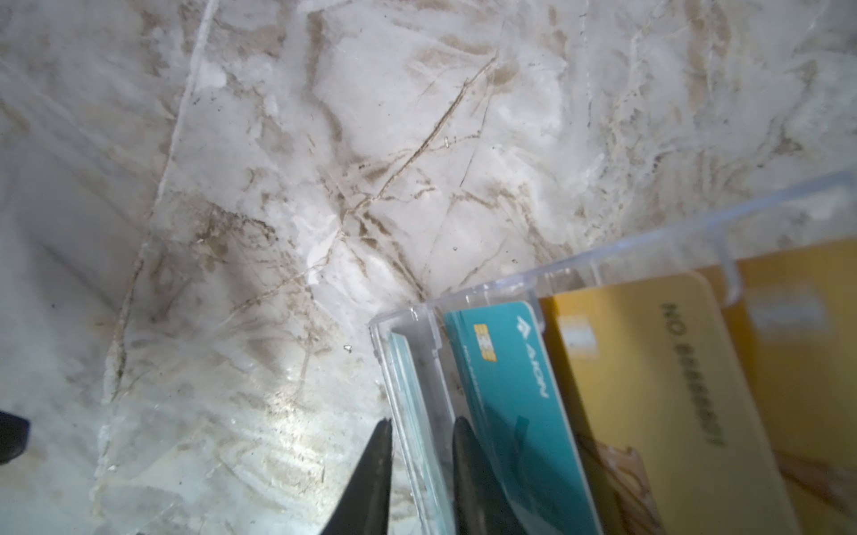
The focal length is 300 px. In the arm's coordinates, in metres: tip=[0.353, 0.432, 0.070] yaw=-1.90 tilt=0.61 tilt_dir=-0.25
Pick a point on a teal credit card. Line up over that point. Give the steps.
Teal credit card: at (522, 428)
Where the gripper would land: (426, 395)
Gap right in the picture ≈ 0.028 m
Gap up in the picture ≈ 0.007 m (measured parallel to the ground, though from here the point appears below the landing spot)
Picture right, in the arm's axes = (cos(yaw), sin(yaw)) = (cos(-1.90), sin(-1.90)) = (-0.323, -0.946)
Picture up, in the arm's axes = (-sin(yaw), cos(yaw)) = (0.946, -0.323)
Move = gap right · picture right + gap up · picture up = 0.028 · (-0.323, -0.946) + 0.007 · (0.946, -0.323) = (-0.002, -0.029) m
Goal = tip + move = (0.353, 0.432) + (-0.002, -0.029) = (0.351, 0.403) m
Length of the move = √((-0.002)² + (-0.029)²) = 0.029 m
Lined up already (within 0.02 m)? 0.029 ≥ 0.02, so no
